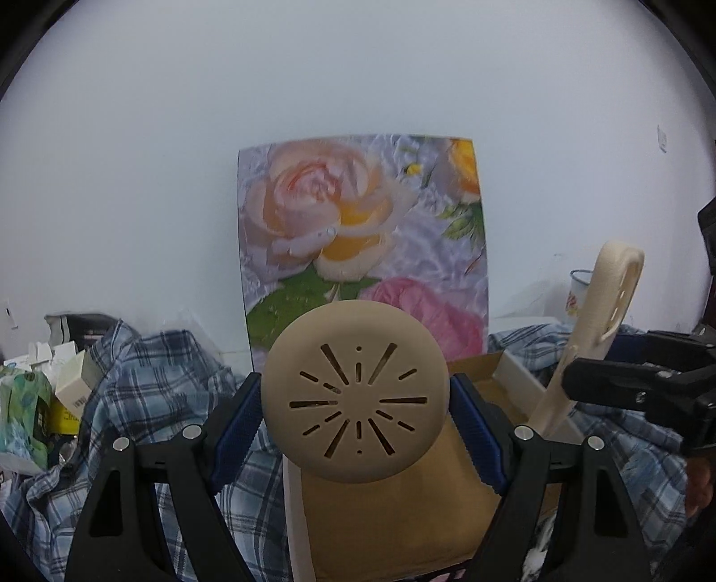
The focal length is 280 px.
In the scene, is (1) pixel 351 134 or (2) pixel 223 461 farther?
(1) pixel 351 134

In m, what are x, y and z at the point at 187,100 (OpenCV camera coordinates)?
(-0.241, -0.283, 0.252)

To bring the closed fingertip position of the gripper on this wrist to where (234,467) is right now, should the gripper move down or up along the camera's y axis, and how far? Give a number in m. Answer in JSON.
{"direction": "down", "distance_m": 0.017}

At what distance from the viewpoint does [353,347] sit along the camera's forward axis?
103 millimetres

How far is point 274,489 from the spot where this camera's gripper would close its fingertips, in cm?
15.9

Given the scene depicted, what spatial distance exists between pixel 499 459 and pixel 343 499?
0.564 ft

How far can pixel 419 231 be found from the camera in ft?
1.002

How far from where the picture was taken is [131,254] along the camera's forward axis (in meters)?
0.317

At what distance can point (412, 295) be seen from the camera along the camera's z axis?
12.34 inches

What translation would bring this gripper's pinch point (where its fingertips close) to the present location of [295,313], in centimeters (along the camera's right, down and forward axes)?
(-7.1, -2.2, 17.8)

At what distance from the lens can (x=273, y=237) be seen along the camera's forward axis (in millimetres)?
297

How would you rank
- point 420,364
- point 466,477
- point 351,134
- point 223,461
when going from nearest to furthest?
point 223,461
point 420,364
point 466,477
point 351,134

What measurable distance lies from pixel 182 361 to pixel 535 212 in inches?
23.24

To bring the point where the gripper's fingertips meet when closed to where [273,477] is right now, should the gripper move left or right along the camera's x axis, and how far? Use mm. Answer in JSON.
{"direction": "left", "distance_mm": 75}

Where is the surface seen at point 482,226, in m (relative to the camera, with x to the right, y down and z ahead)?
(0.154, -0.094, 0.309)

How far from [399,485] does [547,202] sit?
0.497m

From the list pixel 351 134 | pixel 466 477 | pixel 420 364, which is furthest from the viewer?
pixel 351 134

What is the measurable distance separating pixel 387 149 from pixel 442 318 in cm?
21.4

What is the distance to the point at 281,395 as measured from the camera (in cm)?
9.8

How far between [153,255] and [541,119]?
687mm

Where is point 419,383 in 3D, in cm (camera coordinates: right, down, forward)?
(2.4, 3.2, 10.4)

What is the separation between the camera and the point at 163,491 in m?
0.151

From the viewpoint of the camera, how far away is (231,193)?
0.318 m

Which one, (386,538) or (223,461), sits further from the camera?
(386,538)

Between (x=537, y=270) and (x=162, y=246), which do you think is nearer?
(x=162, y=246)

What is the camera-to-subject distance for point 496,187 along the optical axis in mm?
369

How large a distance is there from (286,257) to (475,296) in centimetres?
23.0
